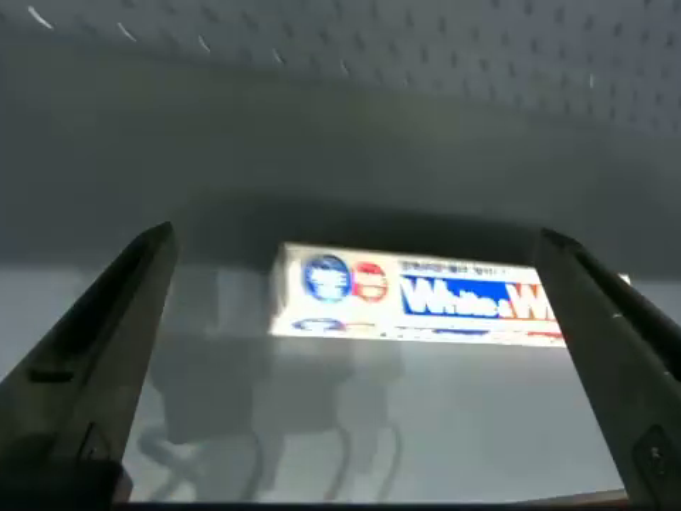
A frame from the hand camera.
Judging by eye, the surface at (403, 92) is 13.9 inches from the camera.
Between the surface at (659, 243) and the surface at (219, 365), the one lying at greater depth is the surface at (659, 243).
The camera sees the surface at (141, 469) at a depth of 7.4 inches.
A string stretched from the surface at (141, 469) to the surface at (525, 254) would measure 10.3 inches.
The surface at (525, 254) is more remote from the camera than the surface at (311, 467) by 4.5 inches.
The range from the camera to the surface at (571, 186) is 14.1 inches.
The vector from the surface at (311, 467) to the surface at (571, 186) has a length of 11.0 inches.
